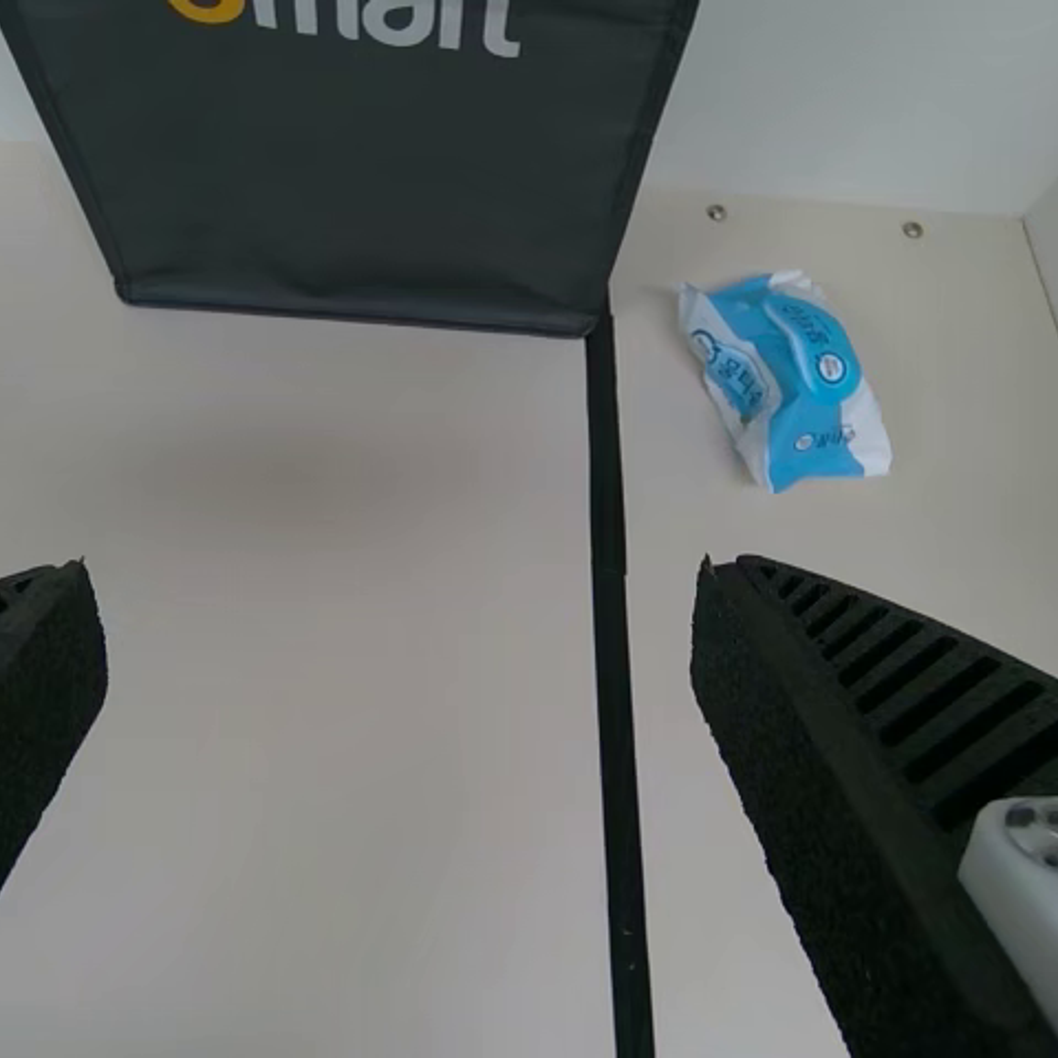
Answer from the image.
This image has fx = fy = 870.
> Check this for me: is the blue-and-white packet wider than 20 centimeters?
no
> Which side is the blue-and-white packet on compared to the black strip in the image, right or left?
right
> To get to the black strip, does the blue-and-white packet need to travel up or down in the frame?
down
